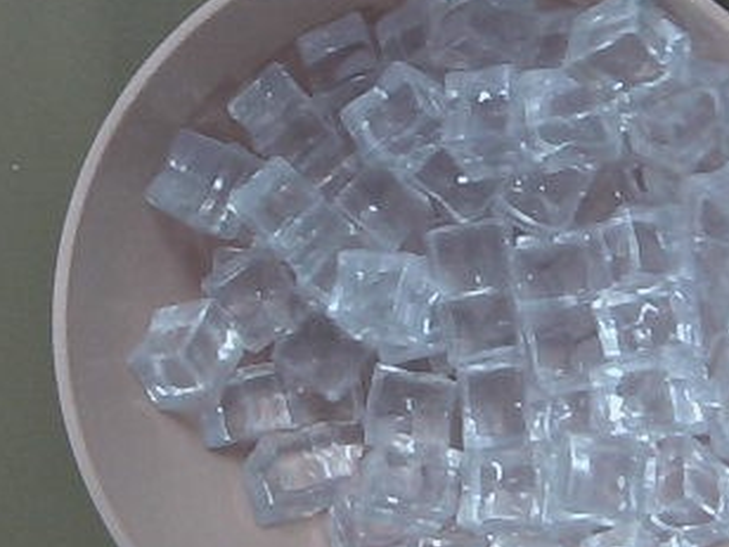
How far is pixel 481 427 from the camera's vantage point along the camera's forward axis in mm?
313

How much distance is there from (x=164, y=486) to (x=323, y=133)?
0.107m

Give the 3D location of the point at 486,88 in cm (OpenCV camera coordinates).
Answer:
(3.4, -5.1, 30.1)

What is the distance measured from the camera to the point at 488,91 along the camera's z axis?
30.1cm

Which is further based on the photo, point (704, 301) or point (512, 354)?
point (512, 354)

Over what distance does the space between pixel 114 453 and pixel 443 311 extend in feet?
0.320

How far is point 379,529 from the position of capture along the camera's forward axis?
31.5 cm

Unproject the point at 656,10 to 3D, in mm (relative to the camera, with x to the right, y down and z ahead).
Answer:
(73, -65, 266)

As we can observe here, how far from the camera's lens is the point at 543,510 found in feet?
0.994

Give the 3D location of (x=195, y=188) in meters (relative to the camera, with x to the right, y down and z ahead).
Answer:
(-0.047, -0.024, 0.308)

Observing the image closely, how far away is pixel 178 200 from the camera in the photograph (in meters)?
0.307

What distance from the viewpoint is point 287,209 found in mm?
312

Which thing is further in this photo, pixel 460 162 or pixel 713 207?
pixel 460 162

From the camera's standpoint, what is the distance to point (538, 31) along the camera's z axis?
290mm

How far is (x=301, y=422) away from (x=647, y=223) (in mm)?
115

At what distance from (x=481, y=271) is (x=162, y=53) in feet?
0.352

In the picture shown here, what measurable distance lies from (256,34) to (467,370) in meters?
0.111

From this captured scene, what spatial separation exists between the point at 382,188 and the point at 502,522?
0.099 m

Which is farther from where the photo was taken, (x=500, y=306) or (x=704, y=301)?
(x=500, y=306)

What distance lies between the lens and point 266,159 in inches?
12.26

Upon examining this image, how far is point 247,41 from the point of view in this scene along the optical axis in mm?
291

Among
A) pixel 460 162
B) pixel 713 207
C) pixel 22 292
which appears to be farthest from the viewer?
pixel 22 292

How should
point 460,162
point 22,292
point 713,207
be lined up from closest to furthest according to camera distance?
1. point 713,207
2. point 460,162
3. point 22,292
